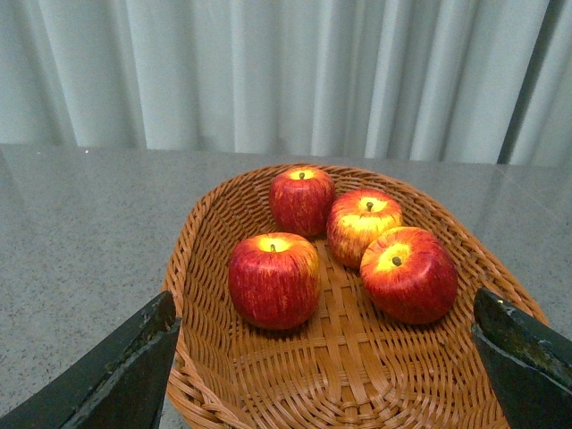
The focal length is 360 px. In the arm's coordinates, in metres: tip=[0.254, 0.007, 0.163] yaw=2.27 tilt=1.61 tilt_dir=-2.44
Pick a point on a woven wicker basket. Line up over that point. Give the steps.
Woven wicker basket: at (356, 368)
Spot straight below the gripper: below the picture
Error right in the picture ≈ 0.045 m
Error up in the picture ≈ 0.090 m
Picture right, in the arm's axes = (cos(yaw), sin(yaw)) = (cos(2.27), sin(2.27)) = (-0.644, 0.765)
Picture up, in the arm's axes = (-sin(yaw), cos(yaw)) = (-0.765, -0.644)
Move = error right × picture right + error up × picture up = 0.045 × (-0.644, 0.765) + 0.090 × (-0.765, -0.644) = (-0.098, -0.024) m
Goal = tip + move = (0.254, 0.007) + (-0.098, -0.024) = (0.156, -0.017) m
Distance to move = √((-0.098)² + (-0.024)²) = 0.101 m
Lined up before the move (within 0.02 m)? 0.101 ≥ 0.02, so no
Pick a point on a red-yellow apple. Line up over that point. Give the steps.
Red-yellow apple: at (362, 214)
Spot straight below the gripper: below the picture
Error right in the picture ≈ 0.062 m
Error up in the picture ≈ 0.198 m
Picture right, in the arm's axes = (cos(yaw), sin(yaw)) = (cos(2.27), sin(2.27)) = (-0.644, 0.765)
Picture up, in the arm's axes = (-sin(yaw), cos(yaw)) = (-0.765, -0.644)
Move = error right × picture right + error up × picture up = 0.062 × (-0.644, 0.765) + 0.198 × (-0.765, -0.644) = (-0.191, -0.080) m
Goal = tip + move = (0.254, 0.007) + (-0.191, -0.080) = (0.063, -0.073) m
Distance to move = √((-0.191)² + (-0.080)²) = 0.207 m
Lined up before the move (within 0.02 m)? 0.207 ≥ 0.02, so no
